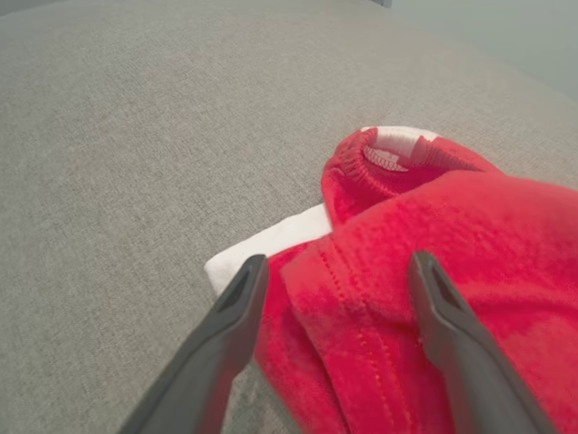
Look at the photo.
Q1. Would you say the surface at (x=109, y=239) is behind the surface at (x=6, y=125), depth-wise, from the camera's view?
A1. no

Q2. Quick one: depth of the surface at (x=262, y=12) (cm)?
A2. around 38.0 cm

Q3. From this vantage point, how far off is the surface at (x=9, y=191) (cm)?
A3. around 22.4 cm

Q4. For this image, determine the depth of the surface at (x=483, y=21). Use cm.
A4. around 63.1 cm

